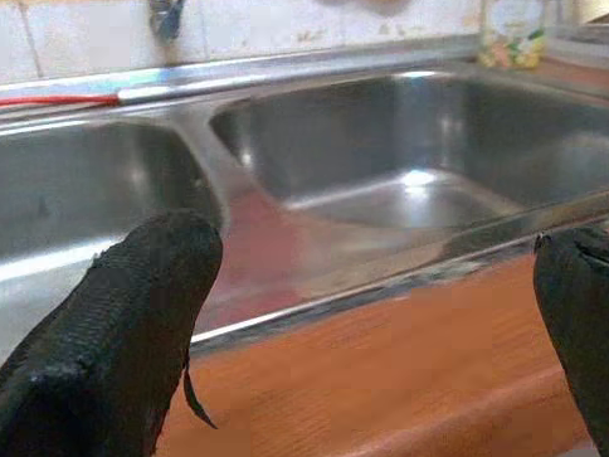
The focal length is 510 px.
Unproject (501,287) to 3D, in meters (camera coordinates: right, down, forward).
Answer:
(0.077, 0.023, 0.195)

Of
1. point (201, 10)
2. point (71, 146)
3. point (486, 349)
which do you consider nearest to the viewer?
point (486, 349)

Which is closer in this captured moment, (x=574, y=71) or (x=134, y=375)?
(x=134, y=375)

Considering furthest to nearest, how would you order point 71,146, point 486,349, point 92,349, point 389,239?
point 71,146
point 389,239
point 486,349
point 92,349

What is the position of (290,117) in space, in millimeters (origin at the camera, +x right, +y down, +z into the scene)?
(-16, -123, 568)

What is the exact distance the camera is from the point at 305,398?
0.495 feet

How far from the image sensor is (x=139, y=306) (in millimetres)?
71

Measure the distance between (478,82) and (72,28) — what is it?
0.452 meters

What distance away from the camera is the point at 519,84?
525mm

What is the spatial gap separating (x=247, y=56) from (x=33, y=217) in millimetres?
298

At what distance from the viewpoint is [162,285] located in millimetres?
79

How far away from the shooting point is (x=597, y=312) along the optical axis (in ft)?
0.254

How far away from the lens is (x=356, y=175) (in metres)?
0.620

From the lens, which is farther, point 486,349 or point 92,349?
point 486,349

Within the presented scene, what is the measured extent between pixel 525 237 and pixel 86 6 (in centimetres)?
52.4

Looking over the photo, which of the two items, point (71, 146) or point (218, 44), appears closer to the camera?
point (71, 146)

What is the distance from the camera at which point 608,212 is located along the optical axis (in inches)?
9.60

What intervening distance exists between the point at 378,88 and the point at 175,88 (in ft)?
0.758

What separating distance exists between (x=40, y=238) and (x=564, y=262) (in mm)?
542

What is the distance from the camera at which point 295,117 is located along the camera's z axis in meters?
0.570

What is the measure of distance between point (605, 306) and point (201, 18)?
1.952 feet

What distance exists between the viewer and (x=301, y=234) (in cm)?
24.6

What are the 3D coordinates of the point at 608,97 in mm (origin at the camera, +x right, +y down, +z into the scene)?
(275, -118, 440)
